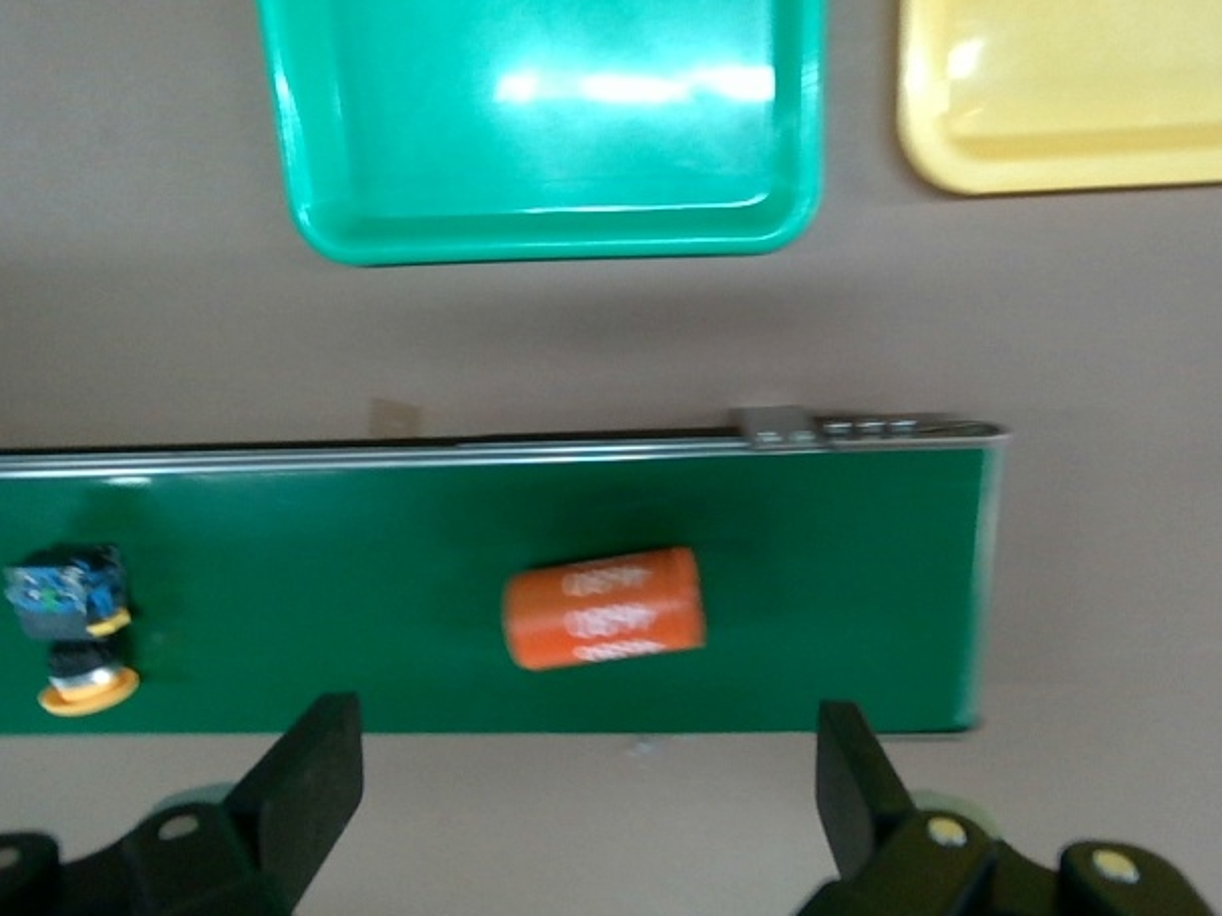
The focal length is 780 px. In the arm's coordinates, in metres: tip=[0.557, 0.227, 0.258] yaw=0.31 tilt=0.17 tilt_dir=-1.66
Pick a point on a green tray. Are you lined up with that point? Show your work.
Green tray: at (484, 101)
Spot straight below the gripper: (647, 450)
Error right in the image ≈ -0.080 m
Error up in the image ≈ 0.158 m
Image right, in the arm's axes = (cos(yaw), sin(yaw)) = (cos(0.31), sin(0.31)) = (0.952, 0.305)
Image up, in the arm's axes = (-sin(yaw), cos(yaw)) = (-0.305, 0.952)
Move = error right · image right + error up · image up = -0.080 · (0.952, 0.305) + 0.158 · (-0.305, 0.952) = (-0.124, 0.126) m
Goal = tip + move = (0.557, 0.227) + (-0.124, 0.126) = (0.433, 0.353) m
Distance to move = √((-0.124)² + 0.126²) = 0.177 m
Lined up (within 0.02 m)? 0.177 ≥ 0.02, so no
